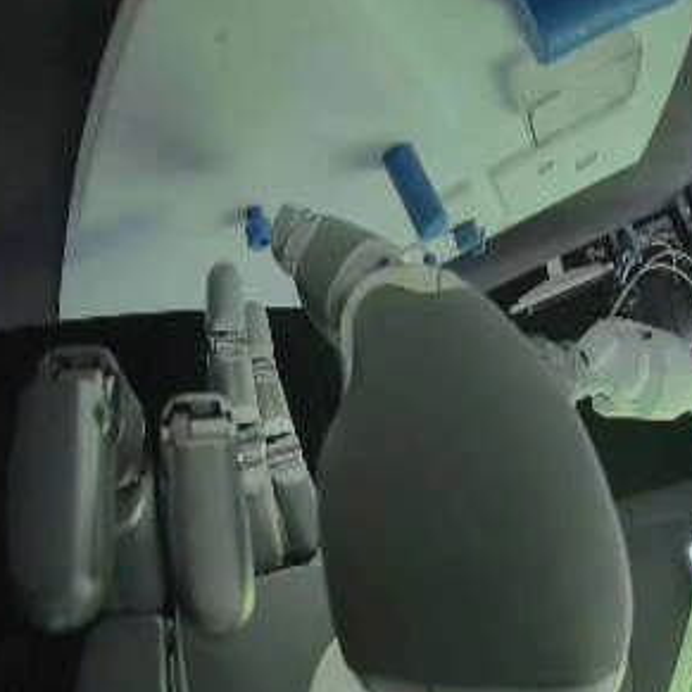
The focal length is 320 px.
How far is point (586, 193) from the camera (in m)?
0.294
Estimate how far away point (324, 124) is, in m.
0.121
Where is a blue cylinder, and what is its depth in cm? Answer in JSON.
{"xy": [419, 198], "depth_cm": 13.1}
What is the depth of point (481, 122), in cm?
14.8
